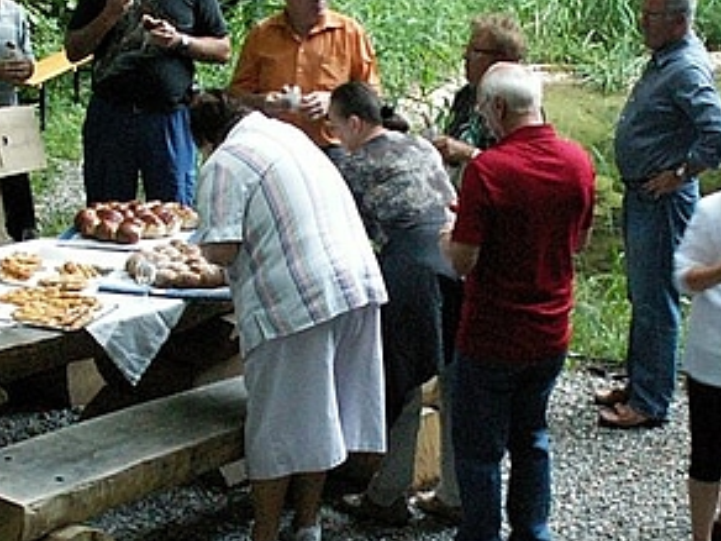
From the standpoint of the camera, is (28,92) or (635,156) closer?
(635,156)

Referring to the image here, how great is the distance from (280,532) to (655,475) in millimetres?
1618

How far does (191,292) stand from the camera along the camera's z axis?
5.46 metres

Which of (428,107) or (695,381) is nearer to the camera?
(695,381)

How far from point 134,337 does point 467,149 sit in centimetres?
148

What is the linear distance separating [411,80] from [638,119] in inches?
215

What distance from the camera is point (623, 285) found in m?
8.56

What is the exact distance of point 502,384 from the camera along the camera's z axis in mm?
4794

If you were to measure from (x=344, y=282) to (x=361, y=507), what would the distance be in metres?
1.08

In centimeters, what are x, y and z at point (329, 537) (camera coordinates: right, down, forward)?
(-11, 95, 545)

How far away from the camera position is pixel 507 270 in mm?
4689

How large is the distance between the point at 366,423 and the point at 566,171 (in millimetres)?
1180

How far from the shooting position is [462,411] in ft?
16.0

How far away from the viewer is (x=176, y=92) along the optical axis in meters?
6.81

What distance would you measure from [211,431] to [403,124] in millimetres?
1316

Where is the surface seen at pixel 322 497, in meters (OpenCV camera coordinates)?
(-0.14, 0.82, 5.53)

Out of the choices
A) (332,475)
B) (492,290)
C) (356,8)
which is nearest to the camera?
(492,290)

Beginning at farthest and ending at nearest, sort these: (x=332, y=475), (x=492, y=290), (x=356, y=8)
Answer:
(x=356, y=8)
(x=332, y=475)
(x=492, y=290)

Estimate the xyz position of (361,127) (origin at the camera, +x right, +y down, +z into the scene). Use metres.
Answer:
(0.00, -0.49, 5.19)

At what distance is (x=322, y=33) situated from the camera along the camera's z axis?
6367 millimetres

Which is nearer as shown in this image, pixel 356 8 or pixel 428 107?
pixel 428 107

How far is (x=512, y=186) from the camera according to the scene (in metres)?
4.58

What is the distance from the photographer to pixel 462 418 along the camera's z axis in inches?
192
